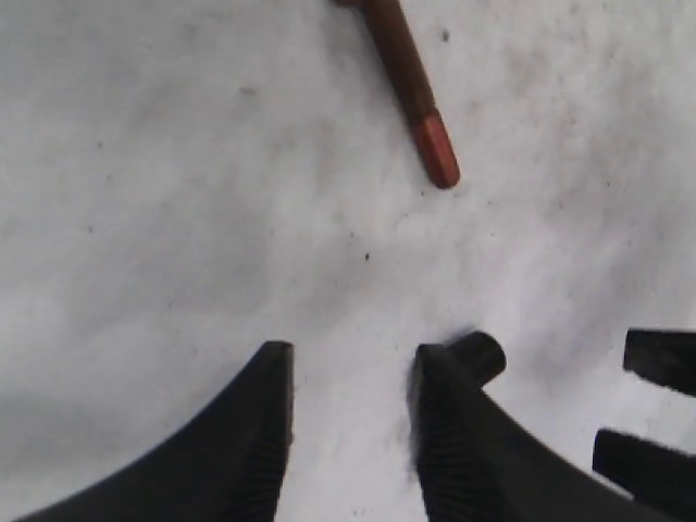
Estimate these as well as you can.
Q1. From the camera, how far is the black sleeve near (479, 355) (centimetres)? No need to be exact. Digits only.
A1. 19

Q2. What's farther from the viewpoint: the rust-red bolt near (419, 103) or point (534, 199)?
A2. point (534, 199)

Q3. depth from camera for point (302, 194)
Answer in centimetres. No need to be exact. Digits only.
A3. 14

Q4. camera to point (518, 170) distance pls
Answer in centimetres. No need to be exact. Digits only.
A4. 20

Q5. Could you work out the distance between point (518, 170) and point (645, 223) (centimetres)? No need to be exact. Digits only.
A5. 12

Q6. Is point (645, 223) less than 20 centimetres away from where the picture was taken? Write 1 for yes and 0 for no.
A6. 0

